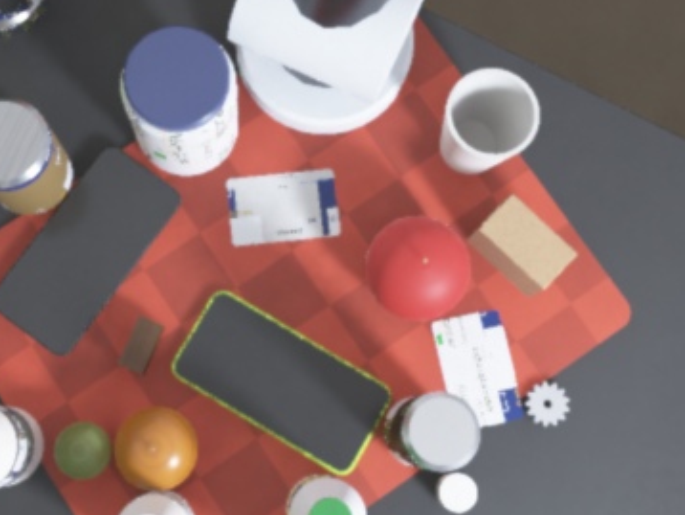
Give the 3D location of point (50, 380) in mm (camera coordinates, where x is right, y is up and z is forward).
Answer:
(-227, -96, 993)

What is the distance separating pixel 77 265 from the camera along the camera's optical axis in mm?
998

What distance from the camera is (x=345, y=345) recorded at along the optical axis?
3.322 feet

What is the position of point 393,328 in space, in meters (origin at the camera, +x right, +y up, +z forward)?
(0.040, -0.055, 1.017)

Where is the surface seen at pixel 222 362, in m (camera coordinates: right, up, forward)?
(-0.093, -0.082, 0.996)

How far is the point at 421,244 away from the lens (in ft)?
3.13

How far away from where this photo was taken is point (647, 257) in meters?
1.04

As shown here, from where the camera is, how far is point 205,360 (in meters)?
0.99

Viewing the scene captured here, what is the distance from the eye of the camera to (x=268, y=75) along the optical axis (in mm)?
1002

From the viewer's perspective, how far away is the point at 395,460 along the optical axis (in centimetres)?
100.3

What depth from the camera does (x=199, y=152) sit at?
944mm

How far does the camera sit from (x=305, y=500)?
35.06 inches
